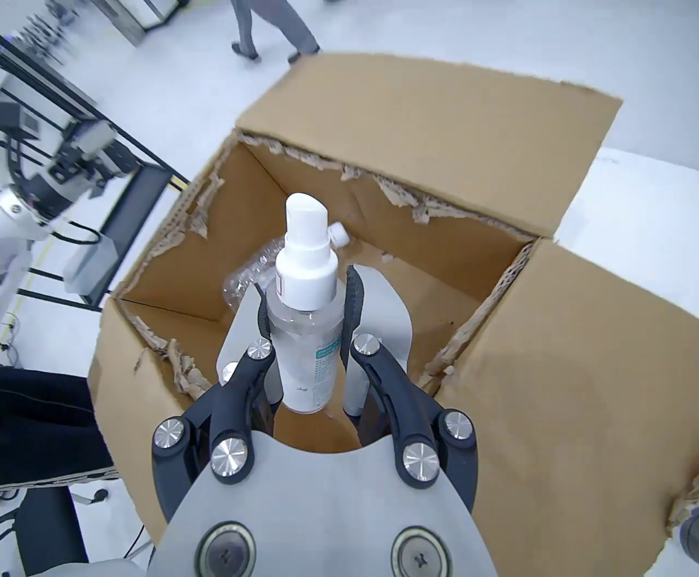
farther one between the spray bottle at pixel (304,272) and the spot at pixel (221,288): The spot at pixel (221,288)
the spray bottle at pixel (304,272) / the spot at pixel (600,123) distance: 21.2 cm
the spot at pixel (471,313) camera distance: 28.5 cm
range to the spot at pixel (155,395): 21.3 cm
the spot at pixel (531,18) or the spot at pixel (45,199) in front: The spot at pixel (45,199)
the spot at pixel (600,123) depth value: 14.8 cm
